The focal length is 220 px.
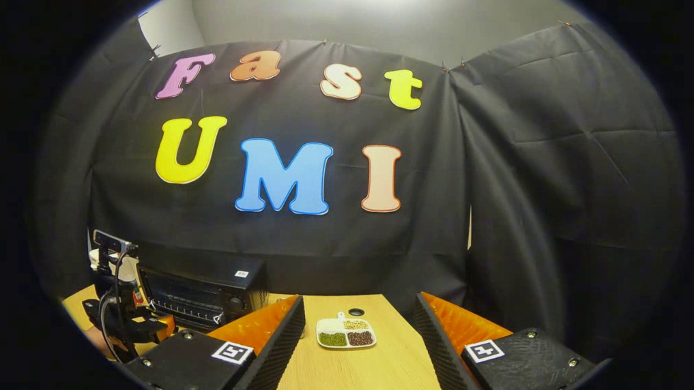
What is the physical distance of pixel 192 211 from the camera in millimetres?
688

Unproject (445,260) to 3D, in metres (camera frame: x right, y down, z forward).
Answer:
(0.420, 0.314, 0.836)

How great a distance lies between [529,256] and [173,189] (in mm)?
1351

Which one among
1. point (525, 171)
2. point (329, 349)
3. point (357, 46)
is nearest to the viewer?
point (329, 349)

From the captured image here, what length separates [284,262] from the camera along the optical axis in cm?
74.2

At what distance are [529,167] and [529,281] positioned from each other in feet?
1.54

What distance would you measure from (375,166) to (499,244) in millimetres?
603

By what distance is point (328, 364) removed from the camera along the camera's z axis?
13.18 inches

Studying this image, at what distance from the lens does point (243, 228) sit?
2.391 ft

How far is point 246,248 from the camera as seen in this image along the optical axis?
720mm

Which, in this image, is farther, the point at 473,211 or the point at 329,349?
the point at 473,211

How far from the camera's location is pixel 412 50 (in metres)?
1.03

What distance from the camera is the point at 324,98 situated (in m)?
0.85

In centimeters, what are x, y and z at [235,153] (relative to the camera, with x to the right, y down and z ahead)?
(-42.3, -18.4, 74.3)

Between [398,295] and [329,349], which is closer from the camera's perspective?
[329,349]

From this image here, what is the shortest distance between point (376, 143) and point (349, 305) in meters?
0.70

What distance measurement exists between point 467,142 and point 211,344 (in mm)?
1083

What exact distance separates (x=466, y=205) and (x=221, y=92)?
4.000ft

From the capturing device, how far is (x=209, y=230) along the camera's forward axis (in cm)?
69.8

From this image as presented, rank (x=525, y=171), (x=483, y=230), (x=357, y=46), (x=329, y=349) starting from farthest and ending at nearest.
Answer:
(x=357, y=46), (x=483, y=230), (x=525, y=171), (x=329, y=349)

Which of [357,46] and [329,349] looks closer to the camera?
[329,349]

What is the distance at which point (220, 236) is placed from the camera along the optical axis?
0.70 m

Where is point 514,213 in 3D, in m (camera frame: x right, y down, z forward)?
(0.615, 0.066, 0.635)
